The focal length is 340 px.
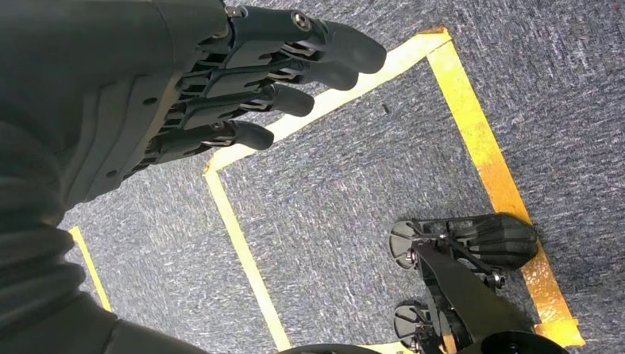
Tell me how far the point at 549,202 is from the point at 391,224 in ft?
0.676

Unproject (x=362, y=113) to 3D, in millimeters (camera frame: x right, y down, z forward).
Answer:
(74, -95, 509)

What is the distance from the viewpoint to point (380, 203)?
1.730 ft

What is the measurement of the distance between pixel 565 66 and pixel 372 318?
0.449 m

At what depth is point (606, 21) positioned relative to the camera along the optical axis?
1.266 feet

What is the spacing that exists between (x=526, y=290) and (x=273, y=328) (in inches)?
17.12

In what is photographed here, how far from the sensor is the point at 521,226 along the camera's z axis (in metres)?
0.452

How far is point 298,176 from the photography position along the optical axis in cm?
57.0

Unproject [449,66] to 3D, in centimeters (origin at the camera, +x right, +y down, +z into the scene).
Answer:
(17.9, -14.6, 45.3)

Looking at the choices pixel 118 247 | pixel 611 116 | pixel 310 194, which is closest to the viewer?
pixel 611 116

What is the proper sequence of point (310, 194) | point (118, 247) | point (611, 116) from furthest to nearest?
1. point (118, 247)
2. point (310, 194)
3. point (611, 116)

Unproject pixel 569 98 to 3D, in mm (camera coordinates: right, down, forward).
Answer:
(308, -94, 413)

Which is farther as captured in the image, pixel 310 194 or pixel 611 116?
pixel 310 194

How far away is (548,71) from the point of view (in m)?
0.415

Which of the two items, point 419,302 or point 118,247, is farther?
point 118,247

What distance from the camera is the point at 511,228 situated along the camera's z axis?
45.6cm

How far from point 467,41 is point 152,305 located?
819mm

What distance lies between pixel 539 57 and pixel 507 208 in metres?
0.192

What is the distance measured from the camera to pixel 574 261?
446mm

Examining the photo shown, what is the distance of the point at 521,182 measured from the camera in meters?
0.450

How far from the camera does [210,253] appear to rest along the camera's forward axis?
0.681 meters

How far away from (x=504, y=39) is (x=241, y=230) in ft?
1.656
